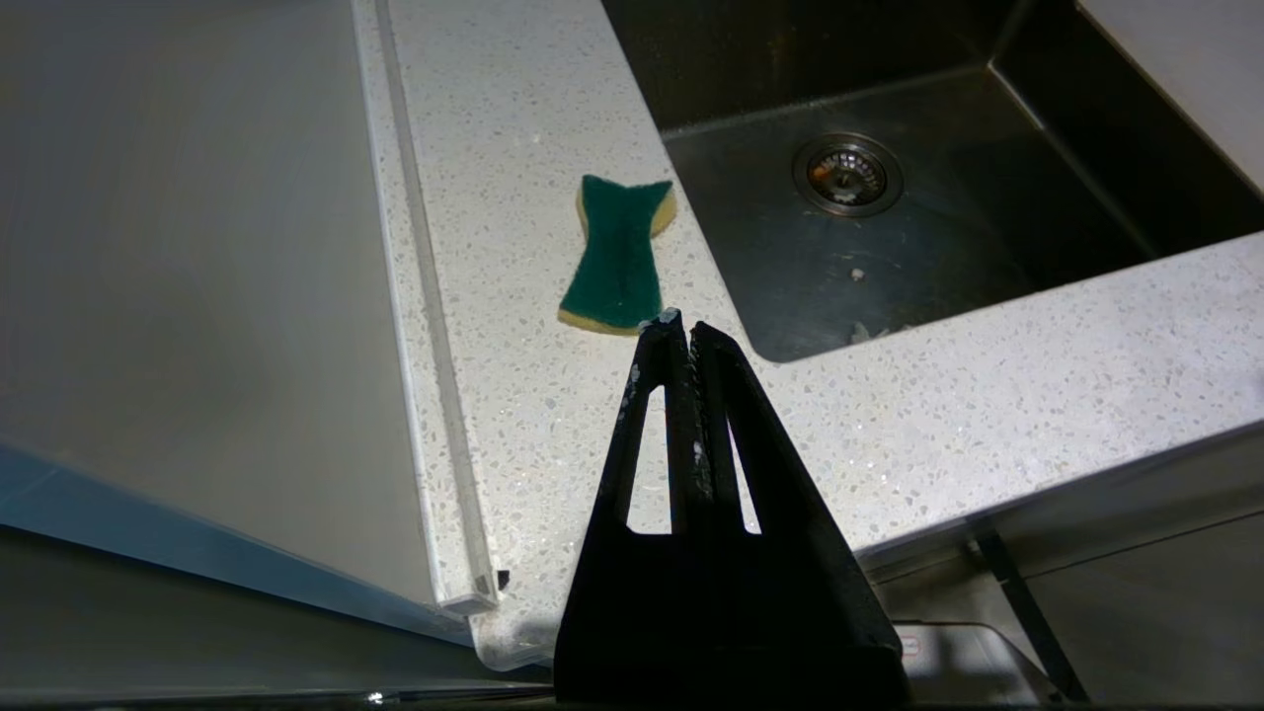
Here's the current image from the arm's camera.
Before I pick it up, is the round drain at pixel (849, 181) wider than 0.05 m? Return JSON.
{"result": true}
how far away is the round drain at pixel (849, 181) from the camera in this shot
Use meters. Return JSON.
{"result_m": 0.670}
